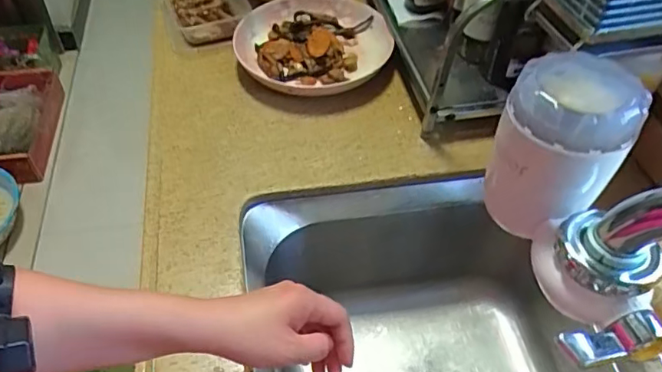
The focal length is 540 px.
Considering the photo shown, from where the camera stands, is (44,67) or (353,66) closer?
(353,66)

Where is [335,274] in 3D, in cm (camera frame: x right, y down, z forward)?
(0.4, 10.8, 66.7)

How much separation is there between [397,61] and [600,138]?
0.46 m

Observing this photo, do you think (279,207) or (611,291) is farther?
(279,207)

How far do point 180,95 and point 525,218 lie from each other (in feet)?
1.63

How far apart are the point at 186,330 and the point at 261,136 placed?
33.0 centimetres

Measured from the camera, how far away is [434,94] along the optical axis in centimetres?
60.6

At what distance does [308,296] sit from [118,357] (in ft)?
0.46

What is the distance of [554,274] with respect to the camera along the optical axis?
301 mm

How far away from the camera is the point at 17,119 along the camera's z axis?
142.9 centimetres

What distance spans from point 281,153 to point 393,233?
163mm

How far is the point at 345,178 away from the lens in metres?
0.61

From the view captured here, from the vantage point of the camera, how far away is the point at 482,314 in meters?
0.71

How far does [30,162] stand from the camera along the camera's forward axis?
1426mm

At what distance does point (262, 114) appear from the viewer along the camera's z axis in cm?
66.7

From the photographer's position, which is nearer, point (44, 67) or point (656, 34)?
point (656, 34)

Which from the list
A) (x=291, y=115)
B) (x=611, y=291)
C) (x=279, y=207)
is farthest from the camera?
(x=291, y=115)

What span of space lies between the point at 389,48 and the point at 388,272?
0.29m

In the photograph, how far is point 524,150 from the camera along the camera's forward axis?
29.2 cm

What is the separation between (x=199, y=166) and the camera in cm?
61.5

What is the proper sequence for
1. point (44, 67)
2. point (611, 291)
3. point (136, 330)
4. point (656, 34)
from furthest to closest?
1. point (44, 67)
2. point (656, 34)
3. point (136, 330)
4. point (611, 291)

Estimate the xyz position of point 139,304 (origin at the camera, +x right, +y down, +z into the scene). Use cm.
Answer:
(-12.8, 7.9, 35.1)

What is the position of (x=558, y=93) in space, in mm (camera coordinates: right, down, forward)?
(115, -47, 288)
